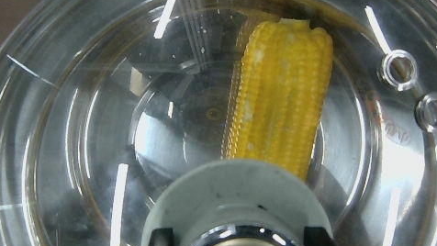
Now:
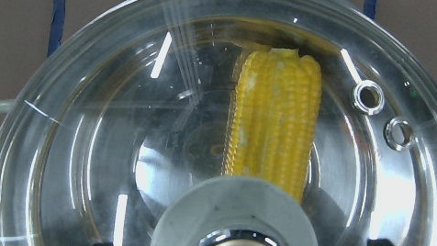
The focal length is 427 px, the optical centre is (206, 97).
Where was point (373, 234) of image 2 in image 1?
[374, 213]
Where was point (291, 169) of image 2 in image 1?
[297, 146]
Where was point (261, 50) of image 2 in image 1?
[269, 19]
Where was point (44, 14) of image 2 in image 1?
out of view
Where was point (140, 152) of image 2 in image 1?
[138, 123]
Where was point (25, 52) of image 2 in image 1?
[16, 14]
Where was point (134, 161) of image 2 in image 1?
[133, 131]
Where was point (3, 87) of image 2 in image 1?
out of view
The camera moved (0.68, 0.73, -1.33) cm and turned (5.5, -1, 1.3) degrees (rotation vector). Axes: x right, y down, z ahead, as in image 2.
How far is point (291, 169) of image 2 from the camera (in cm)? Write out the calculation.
Same point in image 1: (297, 146)
Lens distortion: small
Without the rotation = (297, 146) rotated by (-5.5, 1, -1.3) degrees = (308, 186)
Shift in x = 308 - 291 = 17 px
Pixels from centre = 308 - 206 = 102 px
Depth = (focal length * move right - pixels from centre * move ahead) / shift = (427 * 0.68 - 102 * (-1.33)) / 17 = (290.36 - (-135.66)) / 17 = 426.02 / 17 = 25.1 cm
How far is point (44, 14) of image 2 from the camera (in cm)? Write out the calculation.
Same point in image 1: out of view, so can't triangulate
Depth by eye ~ 33.5 cm
